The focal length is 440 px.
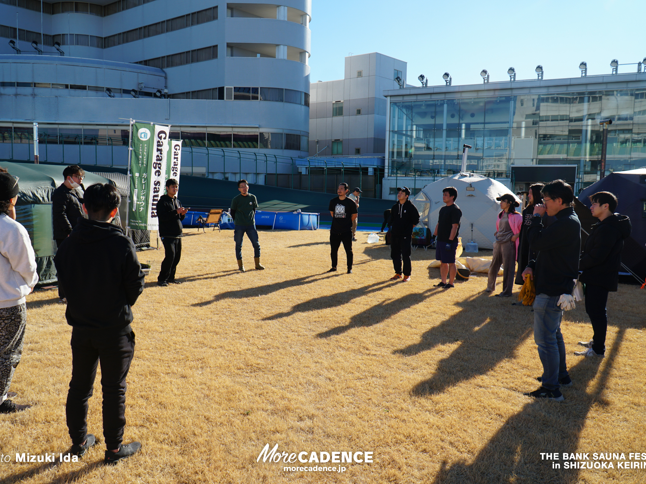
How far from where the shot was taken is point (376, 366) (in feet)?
16.5

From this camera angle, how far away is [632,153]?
92.4 ft

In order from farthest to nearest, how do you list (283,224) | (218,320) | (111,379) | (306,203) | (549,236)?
(306,203)
(283,224)
(218,320)
(549,236)
(111,379)

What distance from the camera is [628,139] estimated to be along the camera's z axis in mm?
28259

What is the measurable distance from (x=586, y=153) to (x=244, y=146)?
24562 millimetres

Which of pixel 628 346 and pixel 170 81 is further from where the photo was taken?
pixel 170 81

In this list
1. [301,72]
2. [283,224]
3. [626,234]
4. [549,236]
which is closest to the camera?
[549,236]

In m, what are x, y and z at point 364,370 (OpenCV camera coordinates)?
(0.47, 1.45, 4.94)

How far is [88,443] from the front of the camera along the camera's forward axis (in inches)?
130

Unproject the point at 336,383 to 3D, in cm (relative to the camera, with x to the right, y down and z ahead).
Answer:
(14, 149, 458)

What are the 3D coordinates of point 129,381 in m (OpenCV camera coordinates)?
(-2.00, 1.43, 4.43)

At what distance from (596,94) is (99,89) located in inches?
1483

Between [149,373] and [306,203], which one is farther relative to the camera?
[306,203]

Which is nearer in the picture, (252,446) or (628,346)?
(252,446)

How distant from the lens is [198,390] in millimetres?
4341

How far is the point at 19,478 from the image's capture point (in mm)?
3006

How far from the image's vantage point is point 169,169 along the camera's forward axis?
10.8 metres

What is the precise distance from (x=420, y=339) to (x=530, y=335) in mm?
1603

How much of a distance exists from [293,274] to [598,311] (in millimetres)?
6161

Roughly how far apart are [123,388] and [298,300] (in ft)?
15.9

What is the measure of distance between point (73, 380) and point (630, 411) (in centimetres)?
481

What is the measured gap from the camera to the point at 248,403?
410 cm

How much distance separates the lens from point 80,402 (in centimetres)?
307
